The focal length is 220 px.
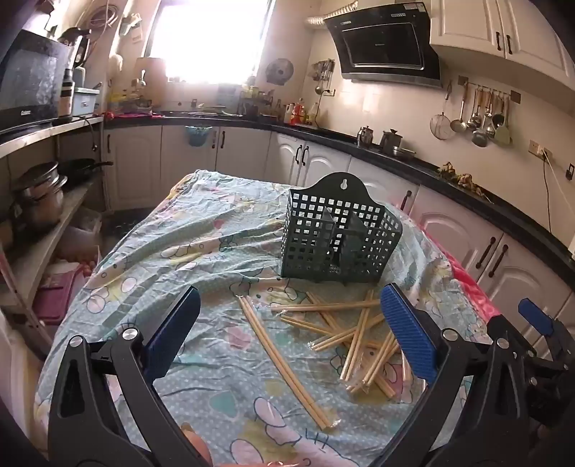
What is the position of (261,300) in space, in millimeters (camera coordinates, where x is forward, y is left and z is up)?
(286, 35, -97)

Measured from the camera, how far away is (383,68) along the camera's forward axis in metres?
1.148

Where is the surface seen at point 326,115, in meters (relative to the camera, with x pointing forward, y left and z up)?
(1.837, -0.366, 1.043)

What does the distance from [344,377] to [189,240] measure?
326 mm

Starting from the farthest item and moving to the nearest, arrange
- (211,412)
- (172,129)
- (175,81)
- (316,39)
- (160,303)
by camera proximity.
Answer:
1. (316,39)
2. (175,81)
3. (172,129)
4. (160,303)
5. (211,412)

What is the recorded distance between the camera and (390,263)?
0.423 metres

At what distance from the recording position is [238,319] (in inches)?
9.86

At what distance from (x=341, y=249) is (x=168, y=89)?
6.585 ft

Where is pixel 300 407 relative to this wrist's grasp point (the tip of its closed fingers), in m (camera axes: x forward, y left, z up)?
(0.030, -0.013, -0.136)

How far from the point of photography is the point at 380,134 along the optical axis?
1.409m

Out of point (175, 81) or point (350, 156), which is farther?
point (175, 81)

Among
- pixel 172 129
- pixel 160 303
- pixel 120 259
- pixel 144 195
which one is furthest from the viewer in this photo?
pixel 144 195

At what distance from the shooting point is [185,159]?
135.5cm

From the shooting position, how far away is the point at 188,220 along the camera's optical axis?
42.9 centimetres

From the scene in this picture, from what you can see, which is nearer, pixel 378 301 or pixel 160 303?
pixel 160 303

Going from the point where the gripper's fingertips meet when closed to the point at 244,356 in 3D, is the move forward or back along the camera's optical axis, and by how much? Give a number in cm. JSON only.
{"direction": "forward", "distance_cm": 7.4}

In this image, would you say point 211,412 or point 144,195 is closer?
point 211,412

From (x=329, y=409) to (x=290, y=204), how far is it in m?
0.260

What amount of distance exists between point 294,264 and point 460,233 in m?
0.671

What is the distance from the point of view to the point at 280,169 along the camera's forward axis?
5.149ft

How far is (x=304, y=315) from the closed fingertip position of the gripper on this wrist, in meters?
0.166

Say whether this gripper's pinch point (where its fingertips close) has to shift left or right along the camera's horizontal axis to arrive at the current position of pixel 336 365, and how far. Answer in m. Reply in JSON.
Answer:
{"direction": "right", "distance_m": 0.056}

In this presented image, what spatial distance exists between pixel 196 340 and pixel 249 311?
7.7cm

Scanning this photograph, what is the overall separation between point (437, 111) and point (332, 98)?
1011mm

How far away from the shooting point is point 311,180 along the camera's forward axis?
130.3 cm

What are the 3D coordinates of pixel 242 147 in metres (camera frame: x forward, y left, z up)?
(1.536, 0.330, 0.603)

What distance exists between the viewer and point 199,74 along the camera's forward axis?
60.41 inches
